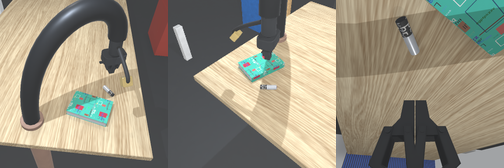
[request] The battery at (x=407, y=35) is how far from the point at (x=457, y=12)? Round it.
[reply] 8 centimeters
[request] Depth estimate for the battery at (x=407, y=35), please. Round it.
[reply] 20 centimeters
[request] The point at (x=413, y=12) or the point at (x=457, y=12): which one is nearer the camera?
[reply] the point at (x=457, y=12)
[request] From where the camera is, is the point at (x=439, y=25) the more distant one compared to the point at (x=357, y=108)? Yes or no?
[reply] no
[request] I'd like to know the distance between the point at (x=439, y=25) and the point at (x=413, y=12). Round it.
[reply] 5 centimeters
